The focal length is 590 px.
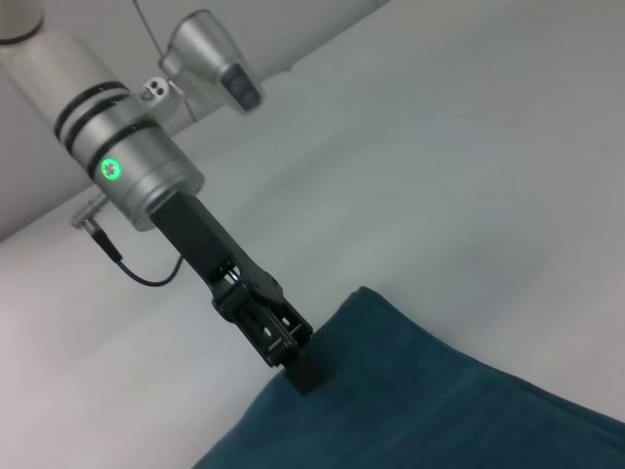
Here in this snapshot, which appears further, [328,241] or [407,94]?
[407,94]

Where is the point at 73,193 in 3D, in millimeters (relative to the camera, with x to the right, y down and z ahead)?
(-354, -60, 862)

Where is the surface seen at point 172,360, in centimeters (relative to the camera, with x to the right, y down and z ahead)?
(-12.7, 10.8, 51.6)

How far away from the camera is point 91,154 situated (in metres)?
0.41

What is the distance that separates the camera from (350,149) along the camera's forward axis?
2.287 ft

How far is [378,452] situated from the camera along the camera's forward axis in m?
0.38

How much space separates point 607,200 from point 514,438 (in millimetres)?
224

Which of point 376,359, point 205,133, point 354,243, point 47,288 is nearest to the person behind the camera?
point 376,359

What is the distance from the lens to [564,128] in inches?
22.54

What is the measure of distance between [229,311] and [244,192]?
1.097 feet

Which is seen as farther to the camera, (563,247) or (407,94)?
(407,94)

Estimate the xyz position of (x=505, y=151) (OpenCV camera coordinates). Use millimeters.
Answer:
(182, -82, 580)

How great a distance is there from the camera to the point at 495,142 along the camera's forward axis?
0.60 metres

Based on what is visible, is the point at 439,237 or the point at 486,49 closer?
the point at 439,237

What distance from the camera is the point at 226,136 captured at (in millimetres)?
848

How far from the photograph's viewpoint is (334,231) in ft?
1.90

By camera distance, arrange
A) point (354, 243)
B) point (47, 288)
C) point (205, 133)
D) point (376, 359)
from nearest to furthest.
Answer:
point (376, 359)
point (354, 243)
point (47, 288)
point (205, 133)

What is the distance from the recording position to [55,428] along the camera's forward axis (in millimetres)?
499

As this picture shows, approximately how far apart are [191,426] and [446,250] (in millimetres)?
248

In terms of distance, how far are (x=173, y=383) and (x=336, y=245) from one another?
0.624ft

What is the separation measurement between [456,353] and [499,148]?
0.840ft

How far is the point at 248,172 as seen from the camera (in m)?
0.74

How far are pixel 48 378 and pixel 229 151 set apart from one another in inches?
14.70
